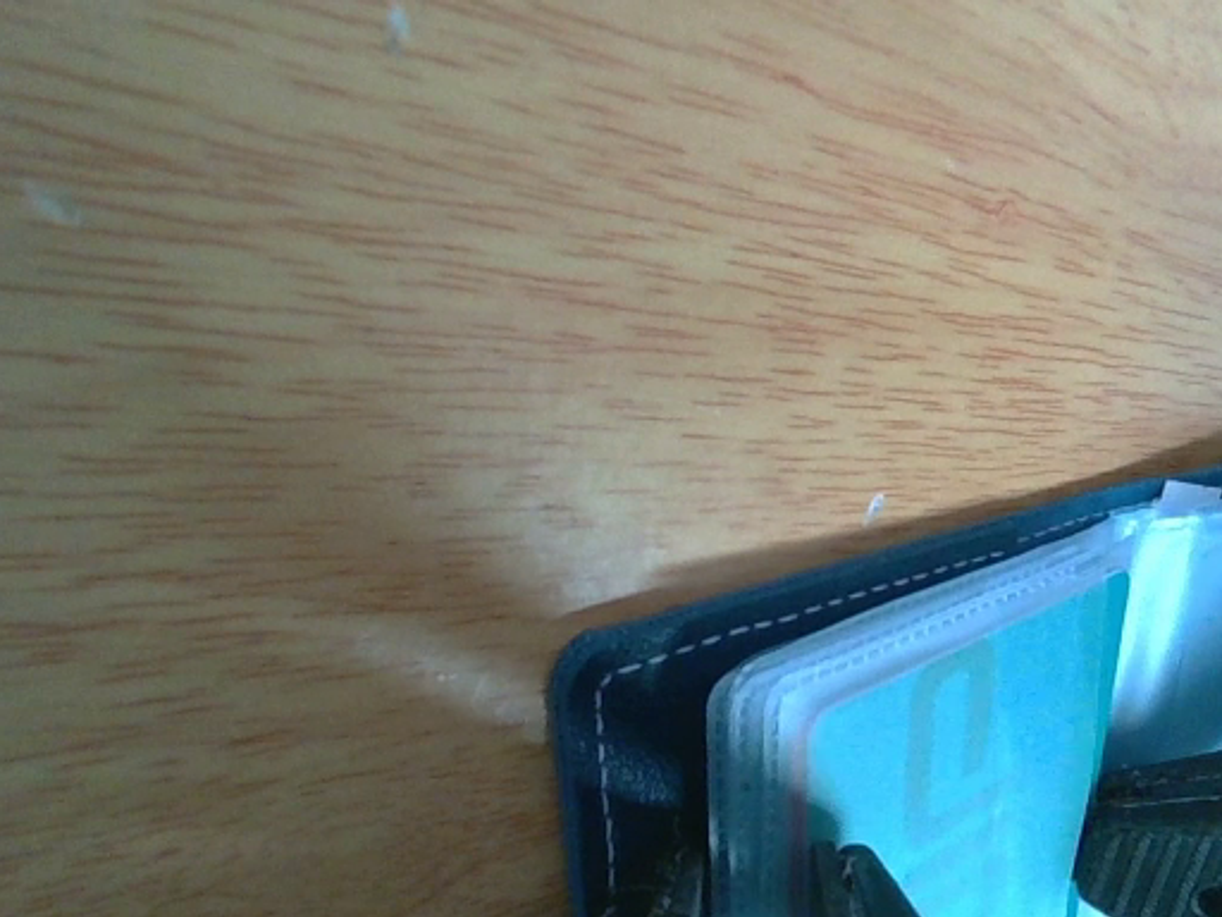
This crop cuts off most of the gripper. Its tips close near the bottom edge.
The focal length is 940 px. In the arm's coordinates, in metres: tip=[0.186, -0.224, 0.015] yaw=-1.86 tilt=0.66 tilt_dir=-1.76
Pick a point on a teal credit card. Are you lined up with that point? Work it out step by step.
Teal credit card: at (958, 765)
Where the gripper would land, going straight down: (757, 897)
Offset right in the image ≈ 0.026 m
Offset up in the image ≈ 0.007 m
Image right, in the arm's axes = (cos(yaw), sin(yaw)) = (cos(-1.86), sin(-1.86)) = (-0.285, -0.958)
Image up, in the arm's axes = (-sin(yaw), cos(yaw)) = (0.958, -0.285)
Move = offset right × image right + offset up × image up = 0.026 × (-0.285, -0.958) + 0.007 × (0.958, -0.285) = (-0.001, -0.027) m
Target = tip + move = (0.186, -0.224) + (-0.001, -0.027) = (0.185, -0.251) m
Length of the move = √((-0.001)² + (-0.027)²) = 0.027 m
Lined up (within 0.02 m)? 0.027 ≥ 0.02, so no
